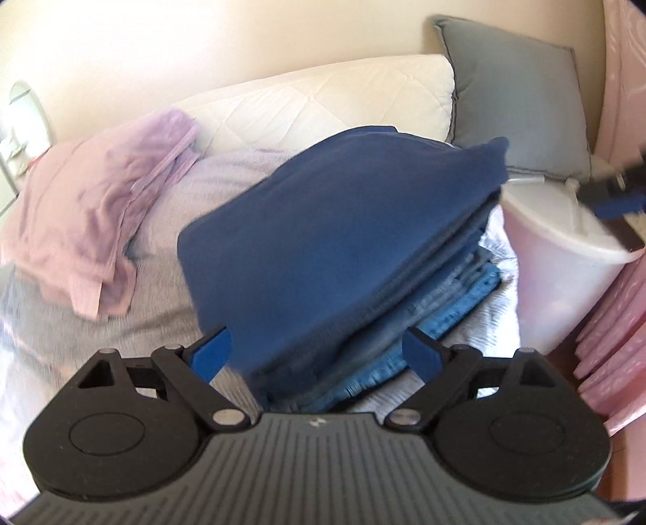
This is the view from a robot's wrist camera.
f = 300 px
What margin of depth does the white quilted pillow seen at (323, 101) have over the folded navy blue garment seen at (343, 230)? Around 366 mm.
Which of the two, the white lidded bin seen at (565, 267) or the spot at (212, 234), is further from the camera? The white lidded bin seen at (565, 267).
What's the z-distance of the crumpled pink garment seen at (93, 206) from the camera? Around 444 mm.
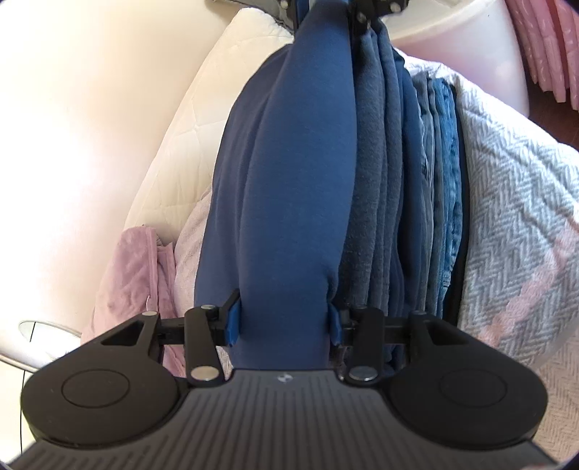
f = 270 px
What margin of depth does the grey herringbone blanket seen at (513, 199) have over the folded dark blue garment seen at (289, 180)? Around 57 mm.
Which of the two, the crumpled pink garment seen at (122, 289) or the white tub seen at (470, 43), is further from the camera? The crumpled pink garment.
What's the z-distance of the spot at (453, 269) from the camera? Around 218 mm.
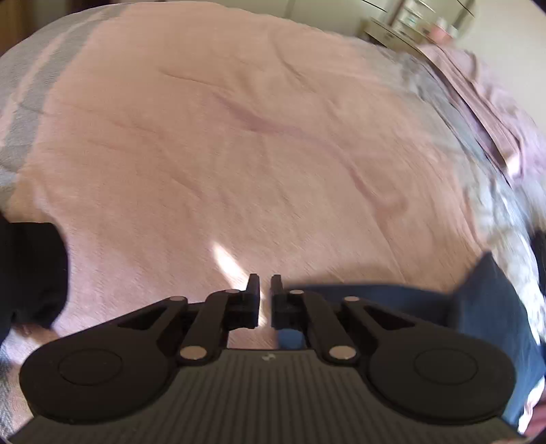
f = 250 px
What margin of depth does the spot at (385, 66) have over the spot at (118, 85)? Around 410 mm.
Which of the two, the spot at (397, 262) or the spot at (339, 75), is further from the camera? The spot at (339, 75).
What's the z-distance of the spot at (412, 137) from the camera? Around 499 mm.
